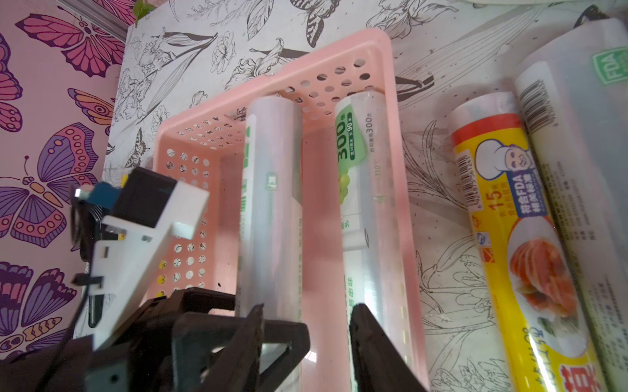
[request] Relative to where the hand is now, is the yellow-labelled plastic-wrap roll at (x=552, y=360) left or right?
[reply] Right
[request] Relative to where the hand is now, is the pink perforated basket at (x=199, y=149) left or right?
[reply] Left
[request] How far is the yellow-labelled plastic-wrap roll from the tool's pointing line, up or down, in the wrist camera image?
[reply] 1.5 in down
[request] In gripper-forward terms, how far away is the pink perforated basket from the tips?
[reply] 8.6 in
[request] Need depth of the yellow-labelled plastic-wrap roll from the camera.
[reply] 4.6 in
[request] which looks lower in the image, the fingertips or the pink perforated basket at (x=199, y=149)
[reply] The fingertips
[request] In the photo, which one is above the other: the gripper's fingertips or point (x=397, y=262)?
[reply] Point (x=397, y=262)
